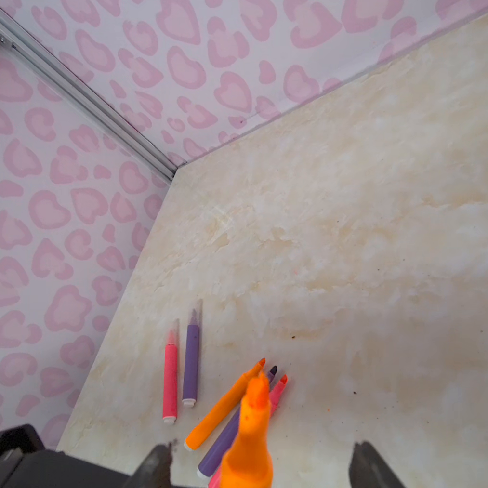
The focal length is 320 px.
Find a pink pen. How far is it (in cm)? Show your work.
Pixel: (170, 397)
Edge pixels: (169, 423), (171, 327)
Apparent size = sqrt((171 - 169)**2 + (423 - 327)**2) = 96 px
True size ~ 12.6 cm
Depth = focal length * true size / apparent size = 320 * 12.6 / 96 = 42.0 cm
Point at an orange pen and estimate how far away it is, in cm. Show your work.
Pixel: (247, 469)
Edge pixels: (221, 466), (272, 472)
Apparent size = sqrt((272 - 221)**2 + (472 - 466)**2) = 51 px
True size ~ 1.4 cm
Depth = focal length * true size / apparent size = 320 * 1.4 / 51 = 8.8 cm
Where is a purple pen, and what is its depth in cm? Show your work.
Pixel: (192, 353)
Edge pixels: (189, 407), (195, 304)
Apparent size = sqrt((195 - 189)**2 + (407 - 304)**2) = 103 px
True size ~ 13.2 cm
Depth = focal length * true size / apparent size = 320 * 13.2 / 103 = 41.0 cm
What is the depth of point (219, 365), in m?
0.38
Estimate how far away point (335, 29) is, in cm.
44.1
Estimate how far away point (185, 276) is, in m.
0.52
